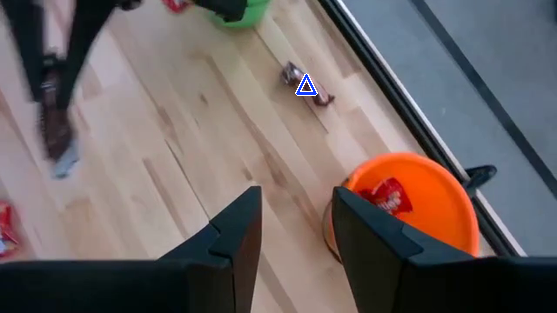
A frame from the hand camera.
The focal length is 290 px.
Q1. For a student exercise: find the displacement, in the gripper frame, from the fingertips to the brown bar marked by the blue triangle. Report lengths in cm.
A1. right 3.6 centimeters / up 0.0 centimeters / forward 37.1 centimeters

